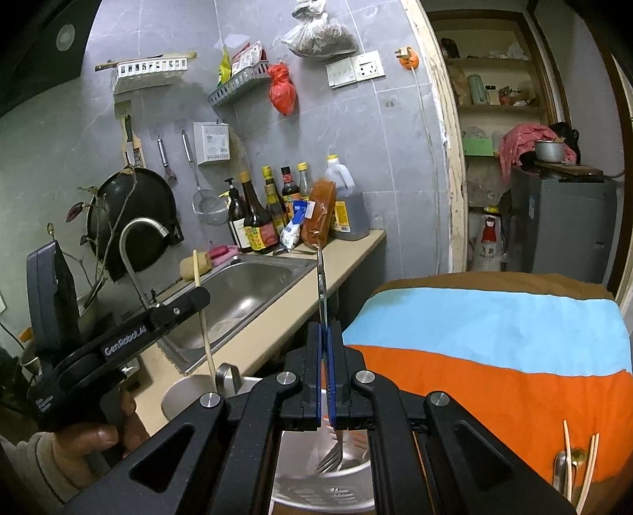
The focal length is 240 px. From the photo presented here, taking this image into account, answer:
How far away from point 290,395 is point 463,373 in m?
0.258

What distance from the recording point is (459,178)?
21.37 inches

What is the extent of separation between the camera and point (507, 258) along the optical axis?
4.031 feet

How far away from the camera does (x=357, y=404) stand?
0.070 m

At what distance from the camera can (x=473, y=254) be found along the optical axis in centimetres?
147.5

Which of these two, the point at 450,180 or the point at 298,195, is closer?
the point at 450,180

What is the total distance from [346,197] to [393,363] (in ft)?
1.575

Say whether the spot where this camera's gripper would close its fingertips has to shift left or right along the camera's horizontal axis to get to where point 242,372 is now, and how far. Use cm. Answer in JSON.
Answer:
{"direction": "left", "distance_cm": 11.6}

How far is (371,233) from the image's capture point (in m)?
0.728

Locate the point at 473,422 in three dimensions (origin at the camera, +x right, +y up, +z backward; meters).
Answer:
(0.046, -0.046, -0.050)

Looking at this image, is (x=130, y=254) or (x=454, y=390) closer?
(x=454, y=390)

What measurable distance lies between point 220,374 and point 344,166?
2.027 feet

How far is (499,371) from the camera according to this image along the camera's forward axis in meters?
0.216

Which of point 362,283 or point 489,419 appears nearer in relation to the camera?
point 489,419

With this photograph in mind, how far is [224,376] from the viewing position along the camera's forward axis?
0.530 feet

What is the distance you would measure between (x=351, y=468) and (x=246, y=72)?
899 millimetres

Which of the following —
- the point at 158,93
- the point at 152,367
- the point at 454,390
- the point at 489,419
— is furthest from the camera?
the point at 158,93

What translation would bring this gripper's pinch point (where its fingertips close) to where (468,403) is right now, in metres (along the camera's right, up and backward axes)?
(0.165, -0.114, -0.070)

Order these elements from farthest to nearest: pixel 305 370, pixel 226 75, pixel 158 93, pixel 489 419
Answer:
pixel 226 75 → pixel 158 93 → pixel 489 419 → pixel 305 370

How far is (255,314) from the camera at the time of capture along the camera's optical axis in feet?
1.507

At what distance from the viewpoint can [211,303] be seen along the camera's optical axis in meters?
0.706

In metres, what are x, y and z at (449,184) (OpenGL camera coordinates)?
(0.352, 0.221, -0.558)

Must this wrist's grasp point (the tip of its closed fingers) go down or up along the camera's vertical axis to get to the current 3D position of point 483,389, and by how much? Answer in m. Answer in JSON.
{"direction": "down", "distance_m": 0.104}

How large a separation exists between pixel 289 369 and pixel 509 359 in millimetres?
300

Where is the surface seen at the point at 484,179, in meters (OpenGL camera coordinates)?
(1.242, 0.654, -1.425)

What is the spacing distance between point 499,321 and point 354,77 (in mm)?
677

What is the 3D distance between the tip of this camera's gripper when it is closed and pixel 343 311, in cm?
86.7
